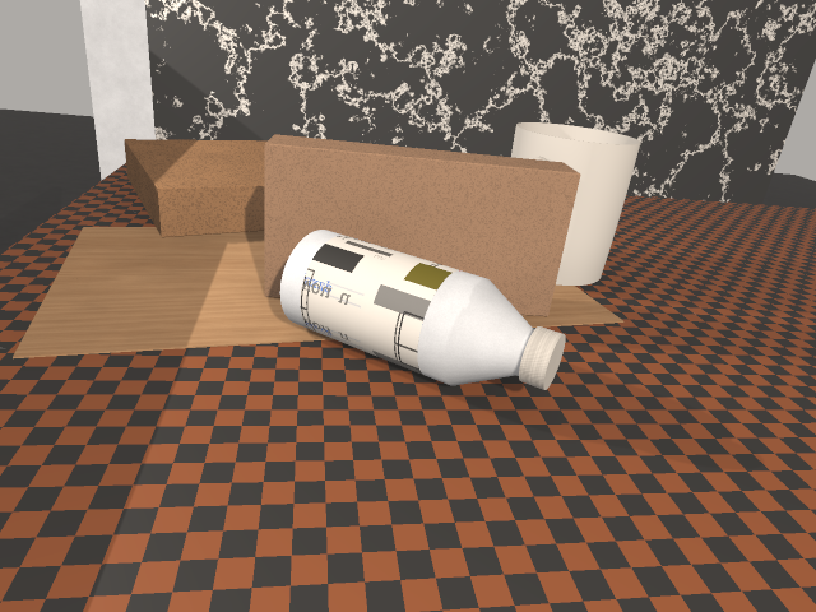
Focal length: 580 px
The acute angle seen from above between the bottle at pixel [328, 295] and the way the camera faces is 62°.
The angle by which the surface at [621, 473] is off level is 0°.
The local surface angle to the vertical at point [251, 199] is 0°.
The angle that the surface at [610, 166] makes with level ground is 90°.
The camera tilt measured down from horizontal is 25°.
